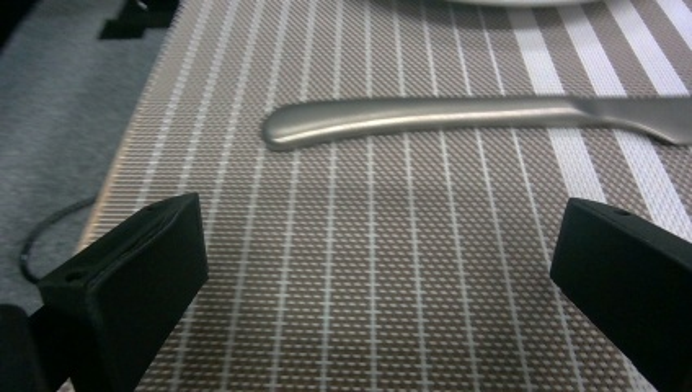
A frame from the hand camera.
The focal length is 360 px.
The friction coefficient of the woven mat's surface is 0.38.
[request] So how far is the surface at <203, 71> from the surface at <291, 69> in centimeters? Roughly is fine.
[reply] ~4 cm.
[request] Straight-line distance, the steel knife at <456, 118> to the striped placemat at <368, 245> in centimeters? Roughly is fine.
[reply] ~6 cm.
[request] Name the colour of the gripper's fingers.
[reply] The gripper's fingers are black.
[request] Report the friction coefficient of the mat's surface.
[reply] 0.38
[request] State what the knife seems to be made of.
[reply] It seems to be made of metal, probably stainless steel.
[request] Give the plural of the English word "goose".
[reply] The plural of "goose" is "geese".
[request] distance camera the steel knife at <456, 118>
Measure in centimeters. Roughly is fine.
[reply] ~13 cm.
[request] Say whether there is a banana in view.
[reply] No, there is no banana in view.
